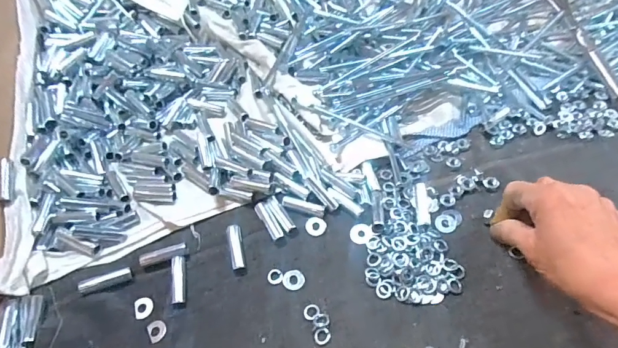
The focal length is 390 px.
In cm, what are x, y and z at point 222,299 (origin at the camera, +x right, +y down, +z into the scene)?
(-7.6, 11.1, 34.9)

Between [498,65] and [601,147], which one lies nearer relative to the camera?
[601,147]

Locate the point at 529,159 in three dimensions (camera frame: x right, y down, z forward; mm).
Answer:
(231, -15, 415)

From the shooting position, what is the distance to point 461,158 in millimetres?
420

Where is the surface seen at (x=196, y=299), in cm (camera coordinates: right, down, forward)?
(-10.0, 11.2, 35.2)

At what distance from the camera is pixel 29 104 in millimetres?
461

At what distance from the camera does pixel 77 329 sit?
0.337 m

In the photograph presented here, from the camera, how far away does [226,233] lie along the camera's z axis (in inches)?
14.83

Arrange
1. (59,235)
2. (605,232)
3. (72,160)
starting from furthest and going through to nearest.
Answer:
(72,160)
(59,235)
(605,232)

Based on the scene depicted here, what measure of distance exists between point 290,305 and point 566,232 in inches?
8.67

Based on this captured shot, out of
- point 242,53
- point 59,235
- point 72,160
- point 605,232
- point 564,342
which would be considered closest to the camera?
point 605,232

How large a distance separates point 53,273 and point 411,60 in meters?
0.447

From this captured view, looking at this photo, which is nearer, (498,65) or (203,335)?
(203,335)

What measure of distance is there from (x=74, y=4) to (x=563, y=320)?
0.685 metres

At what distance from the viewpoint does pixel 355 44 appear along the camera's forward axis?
524 millimetres

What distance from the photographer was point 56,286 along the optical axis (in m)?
0.366

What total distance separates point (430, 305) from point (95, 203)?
33.5 cm

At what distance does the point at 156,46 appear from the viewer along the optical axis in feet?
1.741

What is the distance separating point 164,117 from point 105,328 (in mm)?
253

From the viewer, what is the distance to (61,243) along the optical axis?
385 millimetres

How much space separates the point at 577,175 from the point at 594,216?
13.4 cm

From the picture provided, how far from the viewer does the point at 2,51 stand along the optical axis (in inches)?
17.43
